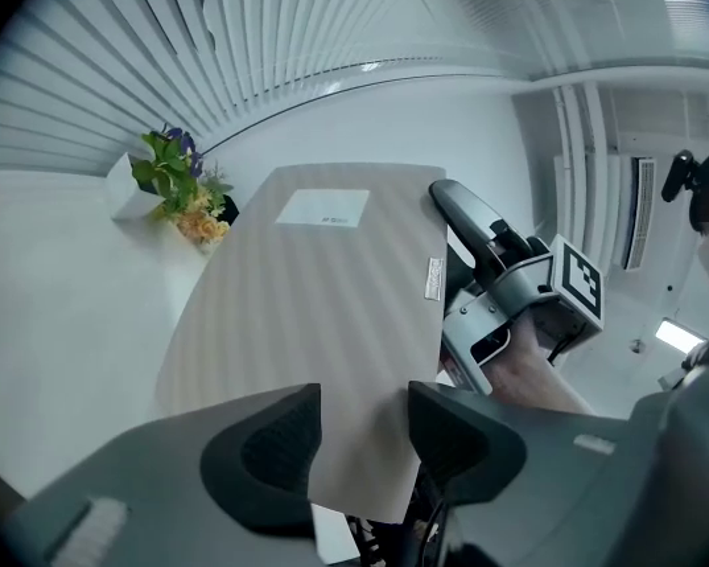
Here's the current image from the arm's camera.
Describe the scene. A wide-angle view shows a large flat beige object in front of a gripper's dark jaws. A hand holds another gripper with a black-and-white marker on the right, and a plant with purple and yellow flowers in a white pot sits on the left. The surroundings are mostly white, with slatted panels and a ceiling light.
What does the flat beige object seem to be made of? Cardboard or stiff paper
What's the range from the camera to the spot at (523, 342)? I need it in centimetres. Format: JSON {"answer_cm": 12.1}
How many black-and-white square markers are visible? There is one black-and-white square marker.
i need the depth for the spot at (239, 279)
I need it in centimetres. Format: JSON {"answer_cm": 14.1}
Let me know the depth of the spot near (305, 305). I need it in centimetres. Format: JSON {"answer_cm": 12.6}
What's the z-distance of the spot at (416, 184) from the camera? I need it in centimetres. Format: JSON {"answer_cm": 17.7}
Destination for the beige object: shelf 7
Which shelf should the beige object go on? The beige object should go on shelf 7.
